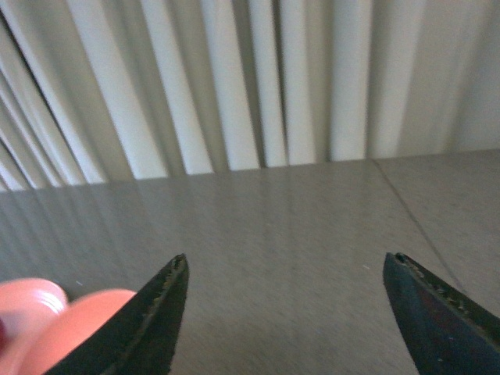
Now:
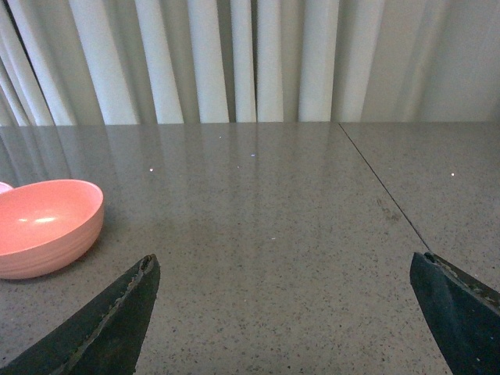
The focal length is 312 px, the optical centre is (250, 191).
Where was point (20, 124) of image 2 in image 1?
[54, 185]
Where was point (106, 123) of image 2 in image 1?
[136, 178]
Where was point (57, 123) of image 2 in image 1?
[89, 181]
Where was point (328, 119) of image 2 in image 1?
[362, 158]
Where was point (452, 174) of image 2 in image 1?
out of view
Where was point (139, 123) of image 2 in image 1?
[169, 176]
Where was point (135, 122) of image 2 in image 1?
[164, 174]
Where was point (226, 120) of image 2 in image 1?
[256, 165]
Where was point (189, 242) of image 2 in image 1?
[244, 351]
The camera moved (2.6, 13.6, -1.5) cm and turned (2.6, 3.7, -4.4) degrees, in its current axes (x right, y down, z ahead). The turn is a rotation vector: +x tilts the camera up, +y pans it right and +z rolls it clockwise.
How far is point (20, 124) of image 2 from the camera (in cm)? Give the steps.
Match in image 1: (54, 185)
Lens distortion: small
Corrected for the turn = (54, 185) rotated by (-2.6, -3.7, 4.4) degrees = (25, 183)
Shift in y = 183 - 124 = 59 px
Pixels from centre = 183 - 191 = -8 px
Depth = (focal length * move down - pixels from centre * move ahead) / shift = (312 * 13.6 - (-8) * (-1.5)) / 59 = (4243.2 - 12) / 59 = 4231.2 / 59 = 71.7 cm
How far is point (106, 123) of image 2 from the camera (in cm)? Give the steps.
Match in image 1: (136, 178)
Lens distortion: small
Corrected for the turn = (136, 178) rotated by (-2.6, -3.7, 4.4) degrees = (114, 182)
Shift in y = 182 - 123 = 59 px
Pixels from centre = 182 - 191 = -9 px
Depth = (focal length * move down - pixels from centre * move ahead) / shift = (312 * 13.6 - (-9) * (-1.5)) / 59 = (4243.2 - 13.5) / 59 = 4229.7 / 59 = 71.7 cm
